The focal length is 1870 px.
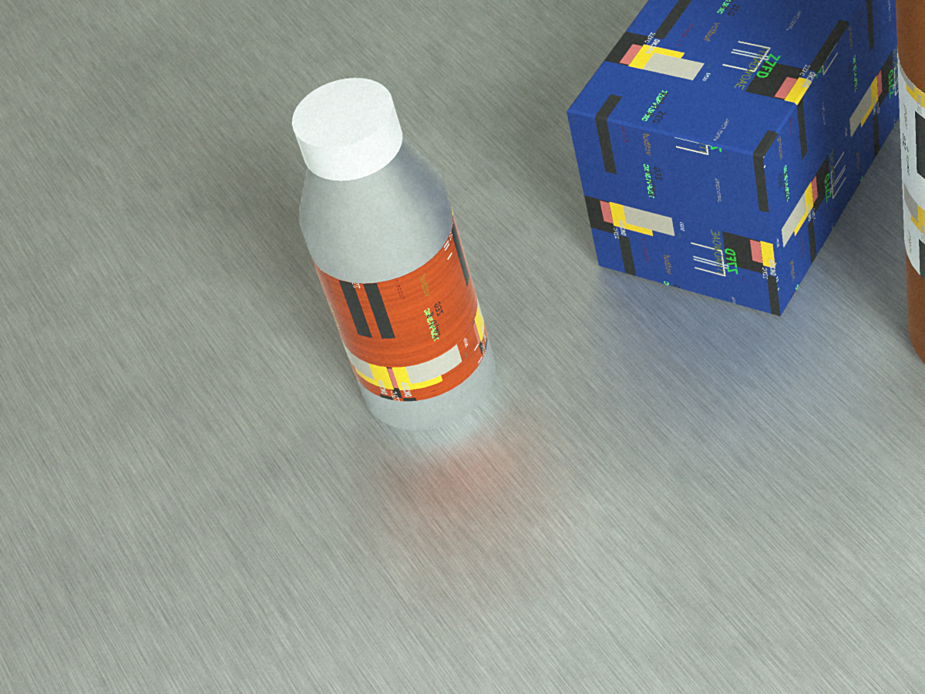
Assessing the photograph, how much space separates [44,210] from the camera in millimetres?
728

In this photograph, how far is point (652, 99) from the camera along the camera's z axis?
590 millimetres

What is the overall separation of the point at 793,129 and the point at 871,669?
16.8 centimetres

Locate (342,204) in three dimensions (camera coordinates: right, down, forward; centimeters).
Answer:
(-3.5, -4.2, 54.9)

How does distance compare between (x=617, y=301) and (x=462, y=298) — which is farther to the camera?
(x=617, y=301)

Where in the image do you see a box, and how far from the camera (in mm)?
(734,139), 570 mm

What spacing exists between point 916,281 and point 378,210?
6.49 inches

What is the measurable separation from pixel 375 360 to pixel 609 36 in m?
0.20

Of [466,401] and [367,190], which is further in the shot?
[466,401]

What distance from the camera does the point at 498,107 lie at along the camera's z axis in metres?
0.71

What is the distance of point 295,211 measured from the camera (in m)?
0.70

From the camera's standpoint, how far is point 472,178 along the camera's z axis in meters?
0.69

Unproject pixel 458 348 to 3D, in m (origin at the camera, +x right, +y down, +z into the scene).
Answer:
(-0.001, 0.001, 0.595)

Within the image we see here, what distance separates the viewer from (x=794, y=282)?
0.62 metres

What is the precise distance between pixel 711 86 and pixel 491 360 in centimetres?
11.5

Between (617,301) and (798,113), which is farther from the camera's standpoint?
(617,301)

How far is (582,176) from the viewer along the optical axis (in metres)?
0.61

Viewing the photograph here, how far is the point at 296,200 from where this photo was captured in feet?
2.31
